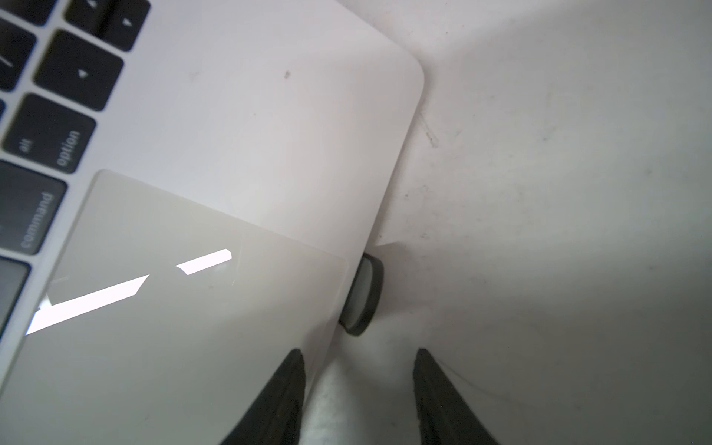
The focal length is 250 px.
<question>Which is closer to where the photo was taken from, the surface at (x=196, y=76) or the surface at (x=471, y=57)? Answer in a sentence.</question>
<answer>From the camera's viewpoint, the closer of the surface at (x=196, y=76) and the surface at (x=471, y=57) is the surface at (x=196, y=76).</answer>
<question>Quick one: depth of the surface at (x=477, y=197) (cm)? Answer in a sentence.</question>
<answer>Along the camera's viewing axis, the surface at (x=477, y=197) is 10.2 cm out.</answer>
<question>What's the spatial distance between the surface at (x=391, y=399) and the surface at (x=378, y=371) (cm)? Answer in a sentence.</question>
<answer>The estimated distance from the surface at (x=378, y=371) to the surface at (x=391, y=399) is 1.0 cm.</answer>
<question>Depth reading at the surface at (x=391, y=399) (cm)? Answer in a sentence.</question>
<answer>The z-distance from the camera to the surface at (x=391, y=399) is 9.8 cm.</answer>
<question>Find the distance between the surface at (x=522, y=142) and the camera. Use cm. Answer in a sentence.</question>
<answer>From the viewpoint of this photo, the surface at (x=522, y=142) is 10.1 cm away.</answer>
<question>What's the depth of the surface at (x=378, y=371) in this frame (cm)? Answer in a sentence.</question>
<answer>The distance between the lens and the surface at (x=378, y=371) is 10.1 cm.</answer>
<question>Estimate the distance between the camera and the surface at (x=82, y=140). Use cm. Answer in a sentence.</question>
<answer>The camera depth at the surface at (x=82, y=140) is 8.2 cm.</answer>
